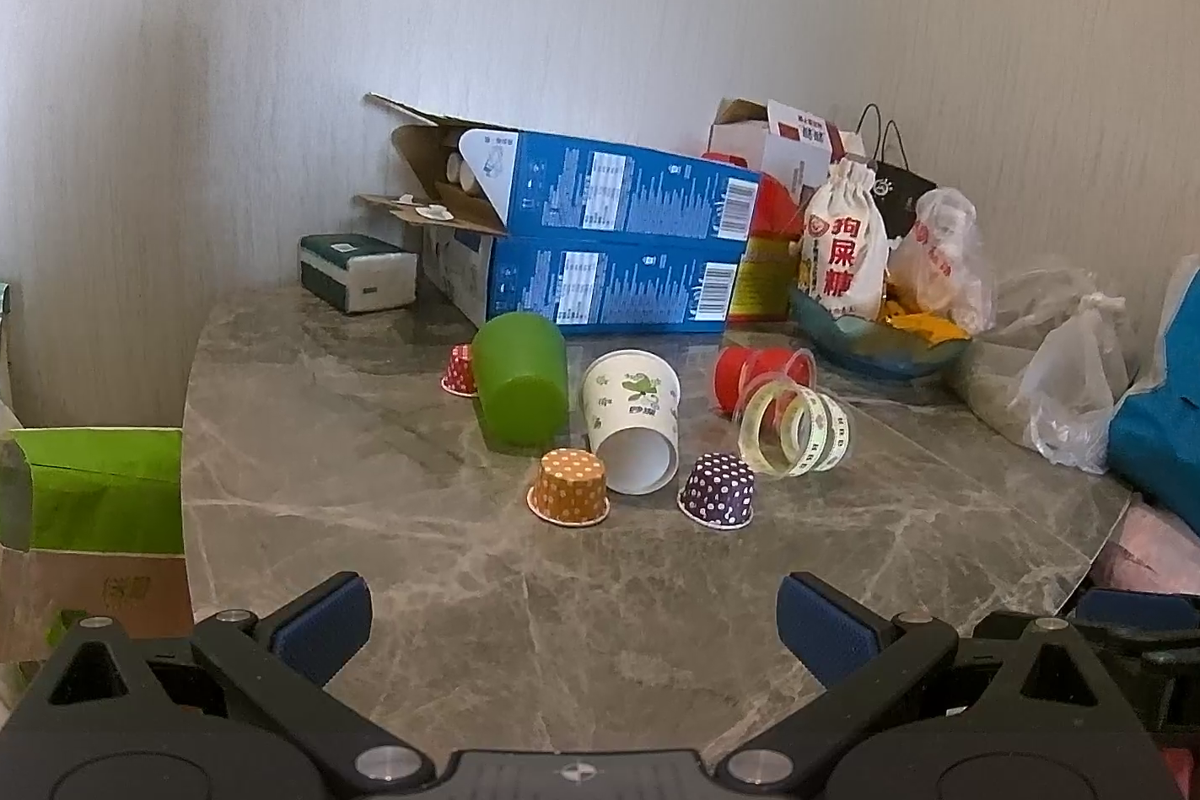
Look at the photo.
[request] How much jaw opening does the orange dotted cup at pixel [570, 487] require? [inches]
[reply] Looks like 1.7 in.
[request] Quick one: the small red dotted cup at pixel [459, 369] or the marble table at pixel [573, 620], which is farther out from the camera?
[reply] That would be the small red dotted cup.
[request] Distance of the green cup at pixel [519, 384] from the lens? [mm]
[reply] About 406 mm.
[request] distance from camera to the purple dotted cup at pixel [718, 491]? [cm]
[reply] The depth is 37.3 cm.
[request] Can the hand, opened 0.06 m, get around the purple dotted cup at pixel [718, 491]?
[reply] yep
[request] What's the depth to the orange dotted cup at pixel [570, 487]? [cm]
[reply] The orange dotted cup at pixel [570, 487] sits about 34.9 cm away.
